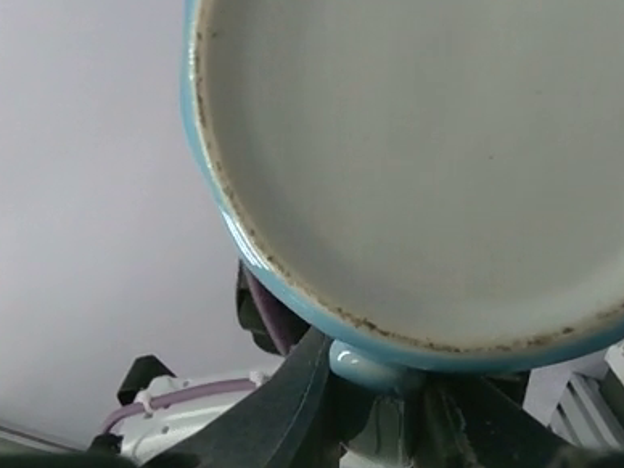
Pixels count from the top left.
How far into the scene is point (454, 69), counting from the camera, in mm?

Approximately 88 mm

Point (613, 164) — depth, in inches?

Approximately 3.3 in

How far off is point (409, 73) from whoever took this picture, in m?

Approximately 0.090 m

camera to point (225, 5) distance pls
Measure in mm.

Approximately 94 mm

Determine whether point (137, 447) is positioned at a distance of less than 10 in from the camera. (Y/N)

N

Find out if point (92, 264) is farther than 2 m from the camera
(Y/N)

N

